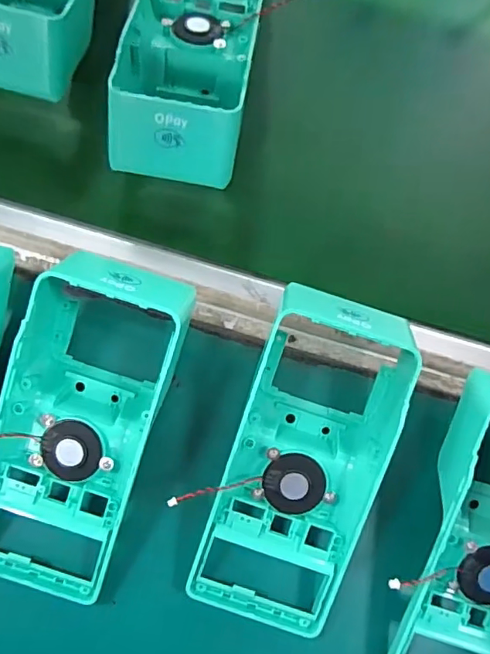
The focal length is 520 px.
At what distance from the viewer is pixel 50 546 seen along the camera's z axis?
0.29 metres

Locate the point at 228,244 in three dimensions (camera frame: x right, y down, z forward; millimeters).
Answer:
(-12, -54, 355)

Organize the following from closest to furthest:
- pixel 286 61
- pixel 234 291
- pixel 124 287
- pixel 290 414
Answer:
pixel 124 287
pixel 290 414
pixel 234 291
pixel 286 61

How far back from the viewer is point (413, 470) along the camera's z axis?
1.009 feet

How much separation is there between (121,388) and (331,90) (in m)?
0.27

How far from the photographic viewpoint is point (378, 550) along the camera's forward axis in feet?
0.99

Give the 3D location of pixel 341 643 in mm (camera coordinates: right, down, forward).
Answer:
(56, 184, 289)

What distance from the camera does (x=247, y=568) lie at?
0.30 m

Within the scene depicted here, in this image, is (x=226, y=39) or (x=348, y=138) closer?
(x=226, y=39)

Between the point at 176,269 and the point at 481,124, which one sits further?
the point at 481,124

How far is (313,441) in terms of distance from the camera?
30.5cm

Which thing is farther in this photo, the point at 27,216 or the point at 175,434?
the point at 27,216

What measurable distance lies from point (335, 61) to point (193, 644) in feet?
1.34

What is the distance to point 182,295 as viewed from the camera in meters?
0.29

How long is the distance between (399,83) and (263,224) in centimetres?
16.2

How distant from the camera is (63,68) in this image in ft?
1.14

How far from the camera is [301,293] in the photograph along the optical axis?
311 mm

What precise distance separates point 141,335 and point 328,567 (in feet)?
0.57

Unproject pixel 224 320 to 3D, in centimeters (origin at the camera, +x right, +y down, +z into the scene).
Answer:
(-1.4, -0.3, 33.7)

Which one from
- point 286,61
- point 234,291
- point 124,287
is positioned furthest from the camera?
point 286,61

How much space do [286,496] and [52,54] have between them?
0.30 metres

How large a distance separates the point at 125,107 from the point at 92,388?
16.8 cm

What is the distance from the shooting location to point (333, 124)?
408 millimetres
